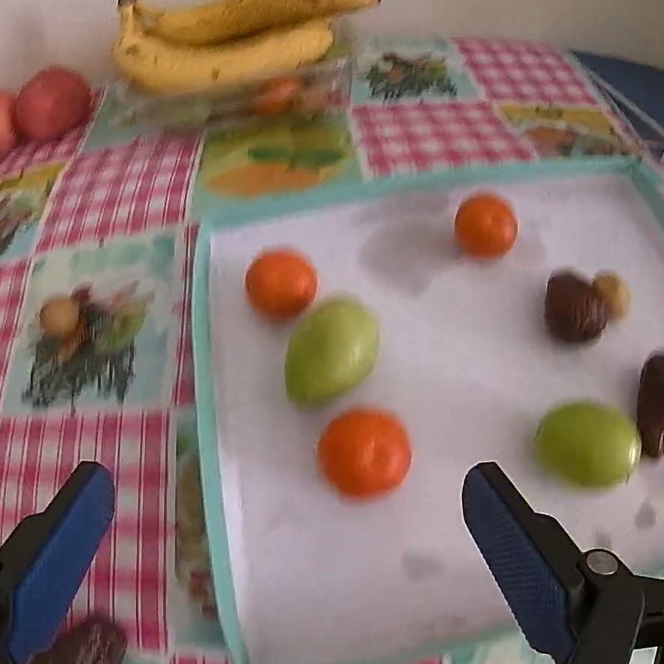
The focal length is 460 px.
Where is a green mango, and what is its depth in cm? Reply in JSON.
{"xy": [335, 341], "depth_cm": 19.4}
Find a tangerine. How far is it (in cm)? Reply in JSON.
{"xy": [364, 453], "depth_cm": 17.3}
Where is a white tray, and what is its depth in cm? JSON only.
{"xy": [326, 581], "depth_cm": 17.9}
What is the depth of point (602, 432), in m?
0.155
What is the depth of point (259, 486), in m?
0.203
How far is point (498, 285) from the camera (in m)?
0.231
